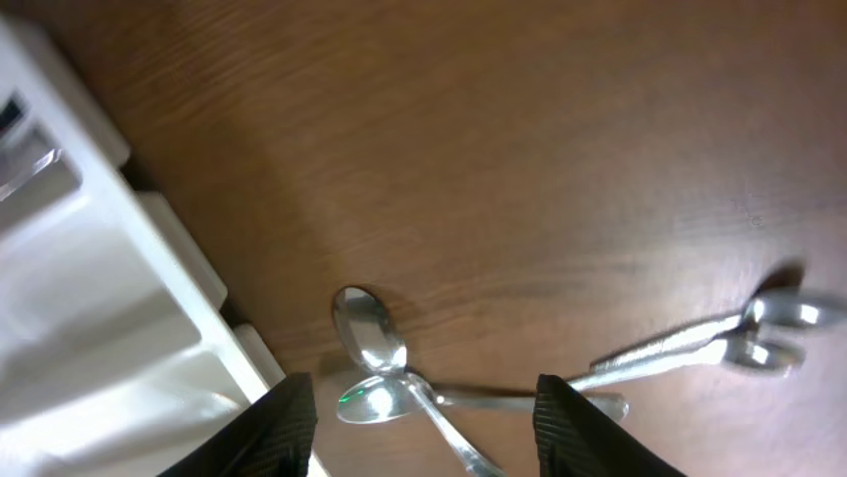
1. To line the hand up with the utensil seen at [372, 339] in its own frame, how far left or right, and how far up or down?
left: 3.2 cm, then down: 10.9 cm
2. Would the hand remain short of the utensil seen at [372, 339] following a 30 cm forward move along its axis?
no
